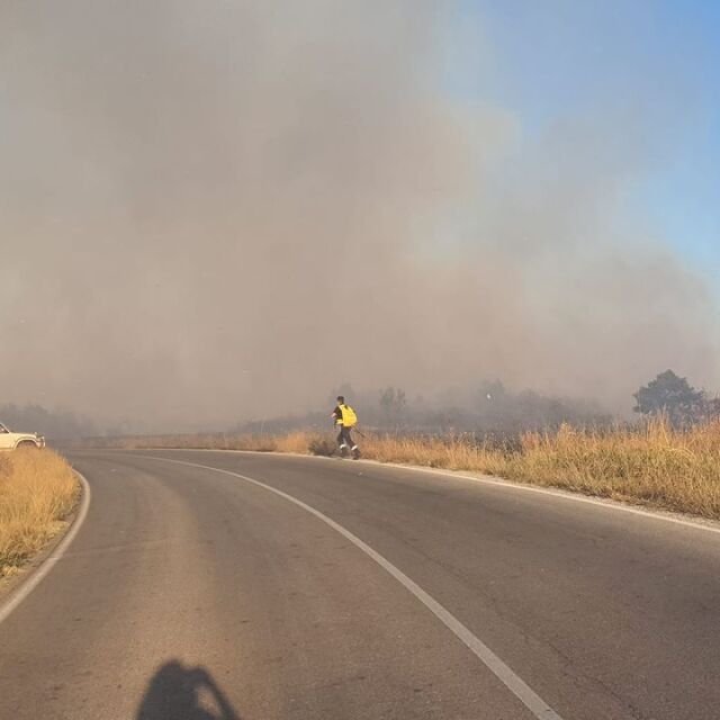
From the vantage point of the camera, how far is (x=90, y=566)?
8.20m

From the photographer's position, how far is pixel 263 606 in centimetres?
589

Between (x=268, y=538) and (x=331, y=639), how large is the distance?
4.29 meters

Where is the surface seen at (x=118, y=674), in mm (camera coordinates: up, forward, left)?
(-2139, 4551, 1641)

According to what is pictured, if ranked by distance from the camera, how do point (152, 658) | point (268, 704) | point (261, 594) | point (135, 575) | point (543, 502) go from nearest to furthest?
point (268, 704)
point (152, 658)
point (261, 594)
point (135, 575)
point (543, 502)

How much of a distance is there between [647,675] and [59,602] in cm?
541

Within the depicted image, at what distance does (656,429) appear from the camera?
43.5 ft

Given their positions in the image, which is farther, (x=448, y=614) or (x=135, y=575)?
(x=135, y=575)

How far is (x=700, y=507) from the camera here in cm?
878

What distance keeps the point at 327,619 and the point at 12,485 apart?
1177 centimetres

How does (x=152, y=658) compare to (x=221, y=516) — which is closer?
(x=152, y=658)

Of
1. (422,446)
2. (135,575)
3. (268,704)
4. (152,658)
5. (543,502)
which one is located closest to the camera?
(268,704)

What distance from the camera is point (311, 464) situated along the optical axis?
830 inches

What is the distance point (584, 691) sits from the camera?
12.6 feet

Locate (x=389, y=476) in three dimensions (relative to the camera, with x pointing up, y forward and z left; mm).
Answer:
(-2764, 15883, -708)

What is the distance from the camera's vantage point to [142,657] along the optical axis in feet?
15.9

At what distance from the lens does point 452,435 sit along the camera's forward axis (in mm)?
21516

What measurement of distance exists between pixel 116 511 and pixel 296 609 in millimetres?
8578

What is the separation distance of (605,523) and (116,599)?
580cm

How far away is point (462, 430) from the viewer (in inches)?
951

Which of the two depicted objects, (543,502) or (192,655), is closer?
(192,655)

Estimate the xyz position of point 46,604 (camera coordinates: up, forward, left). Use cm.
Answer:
(-241, 659, 309)

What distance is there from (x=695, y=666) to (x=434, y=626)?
1.78 metres
